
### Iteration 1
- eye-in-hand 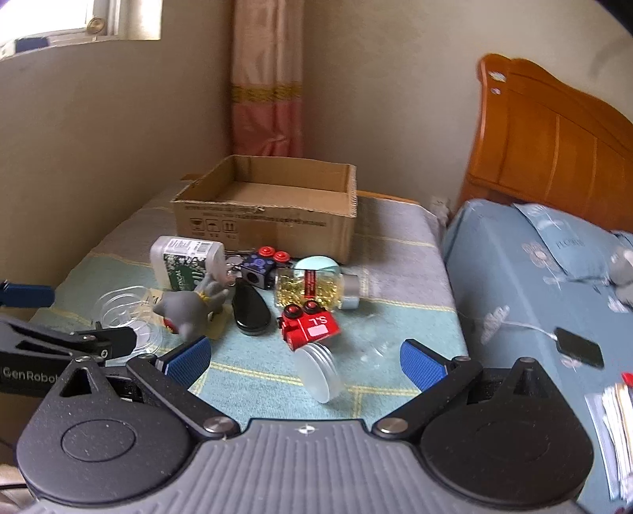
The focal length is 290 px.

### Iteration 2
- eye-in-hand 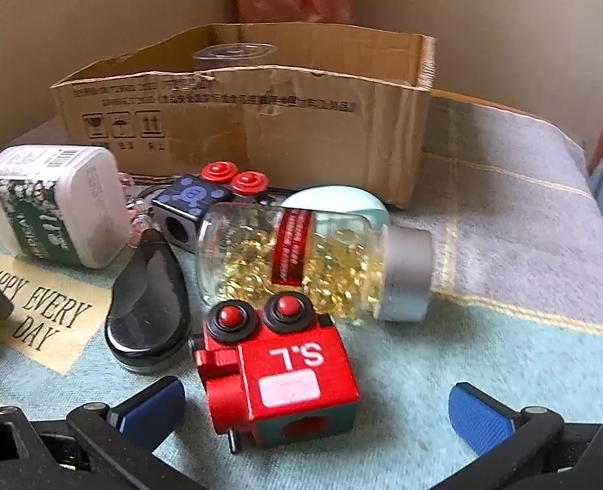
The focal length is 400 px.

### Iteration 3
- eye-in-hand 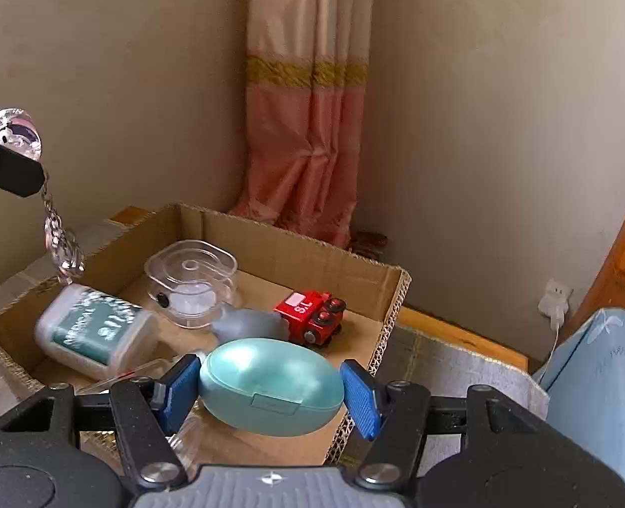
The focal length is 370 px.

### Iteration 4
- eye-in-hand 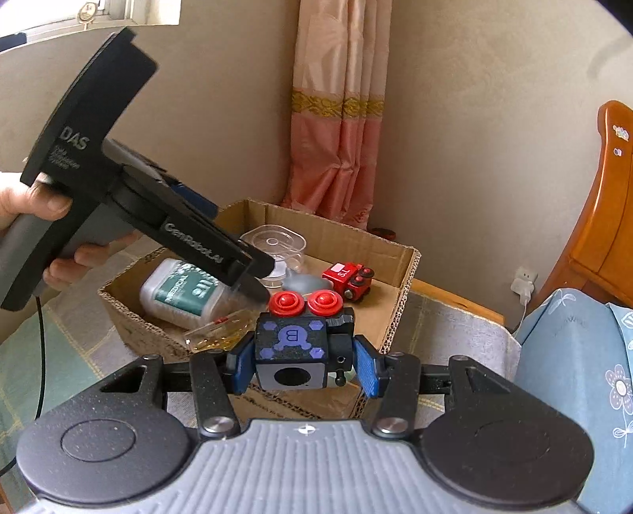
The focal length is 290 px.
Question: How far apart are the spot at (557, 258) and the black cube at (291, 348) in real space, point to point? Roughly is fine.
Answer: The estimated distance from the black cube at (291, 348) to the spot at (557, 258) is 110 cm.

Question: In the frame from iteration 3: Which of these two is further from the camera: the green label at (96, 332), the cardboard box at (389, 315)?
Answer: Looking at the green label at (96, 332) and the cardboard box at (389, 315), the one further back is the cardboard box.

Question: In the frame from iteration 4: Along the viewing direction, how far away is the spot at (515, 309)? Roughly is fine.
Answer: From the lens, the spot at (515, 309) is about 94 cm away.

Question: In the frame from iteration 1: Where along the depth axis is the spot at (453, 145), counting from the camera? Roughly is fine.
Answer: The spot at (453, 145) lies at roughly 105 cm from the camera.

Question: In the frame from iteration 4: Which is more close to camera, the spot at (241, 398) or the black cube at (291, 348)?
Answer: For the spot at (241, 398) versus the black cube at (291, 348), closer to the camera is the black cube at (291, 348).

